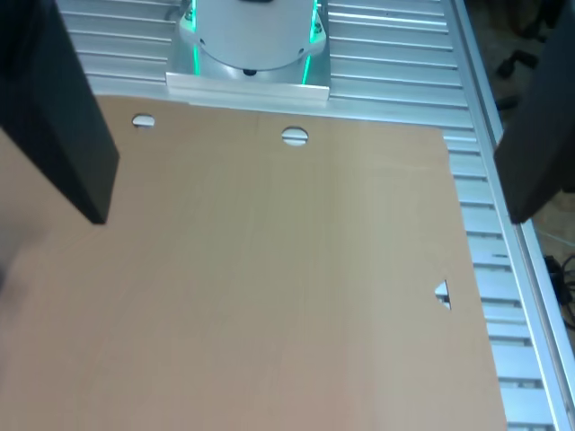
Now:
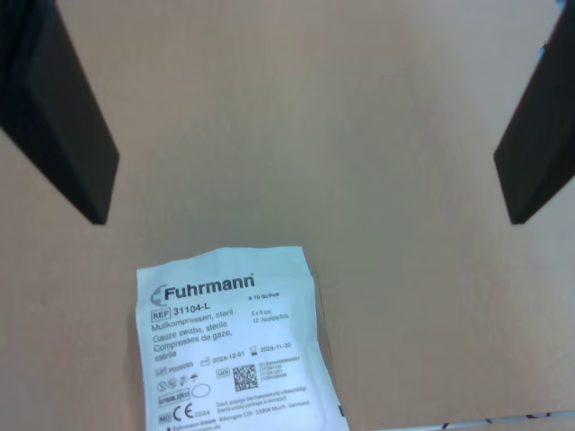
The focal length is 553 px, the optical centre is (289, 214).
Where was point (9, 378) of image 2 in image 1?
out of view
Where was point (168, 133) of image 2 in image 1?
[146, 342]
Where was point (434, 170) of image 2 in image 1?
[322, 382]
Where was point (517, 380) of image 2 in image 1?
out of view
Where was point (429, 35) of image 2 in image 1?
[350, 263]
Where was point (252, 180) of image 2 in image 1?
[194, 383]
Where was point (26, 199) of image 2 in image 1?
[50, 389]
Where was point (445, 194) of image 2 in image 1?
[324, 403]
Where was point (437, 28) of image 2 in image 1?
[358, 257]
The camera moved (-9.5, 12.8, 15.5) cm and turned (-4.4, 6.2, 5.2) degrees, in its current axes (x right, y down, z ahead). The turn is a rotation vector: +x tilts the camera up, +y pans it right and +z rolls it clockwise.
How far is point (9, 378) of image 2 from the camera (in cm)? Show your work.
Same point in image 1: out of view, so can't triangulate
Depth by eye ≈ 21.6 cm
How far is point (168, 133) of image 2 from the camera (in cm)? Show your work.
Same point in image 1: (146, 342)
Lens distortion: small
Corrected for the turn = (146, 342) rotated by (4.4, -6.2, -5.2) degrees = (94, 317)
Parallax in y = 317 − 133 = 184 px
Pixels from centre = 317 − 214 = 103 px
Depth = (focal length × move down − pixels from centre × move ahead) / parallax = (553 × 12.8 − 103 × 15.5) / 184 = (7078.4 − 1596.5) / 184 = 5481.9 / 184 = 29.8 cm
